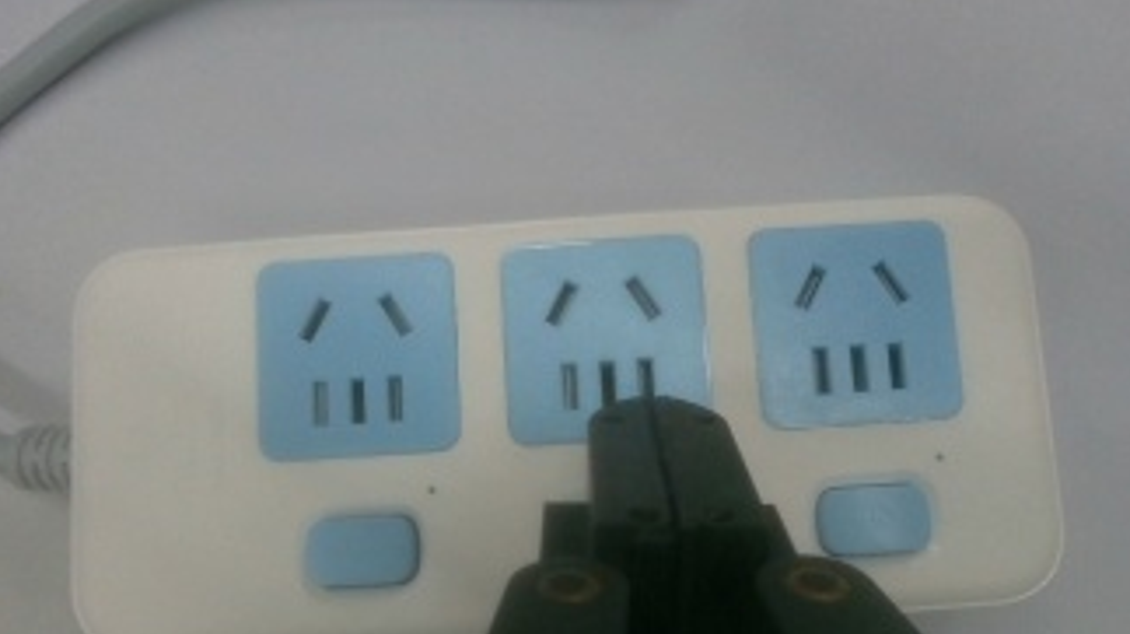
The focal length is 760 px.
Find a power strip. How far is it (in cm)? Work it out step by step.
Position in the image: (341, 387)
Edge pixels: (76, 460), (1042, 393)
Span in the image = √((1042 − 76)² + (460 − 393)²) = 968 px
Physical span ≈ 16.3 cm
Distance = focal length × physical span ÷ span in the image = 760 × 16.3 ÷ 968 = 12.8 cm
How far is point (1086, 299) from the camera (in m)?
0.159
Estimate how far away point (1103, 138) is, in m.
0.163
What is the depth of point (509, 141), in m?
0.164
